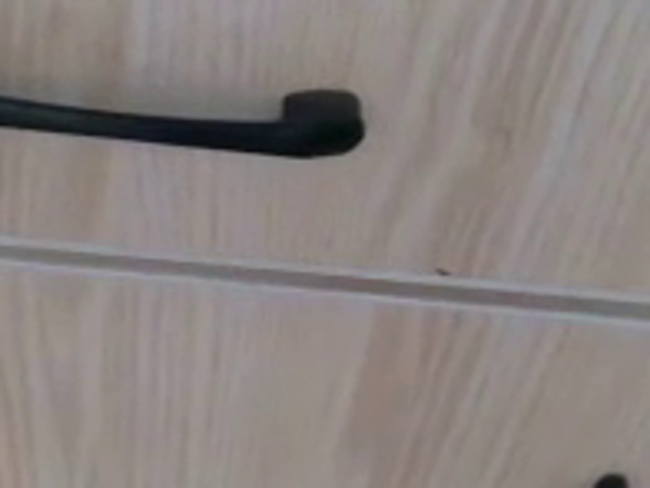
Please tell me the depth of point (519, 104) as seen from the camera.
Around 27.1 centimeters.

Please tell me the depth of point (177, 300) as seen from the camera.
Around 32.2 centimeters.

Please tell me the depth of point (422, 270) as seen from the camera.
Around 31.1 centimeters.

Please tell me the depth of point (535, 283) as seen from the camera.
Around 31.6 centimeters.

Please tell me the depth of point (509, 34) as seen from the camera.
Around 25.8 centimeters.

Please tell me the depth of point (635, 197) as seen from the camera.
Around 29.2 centimeters.

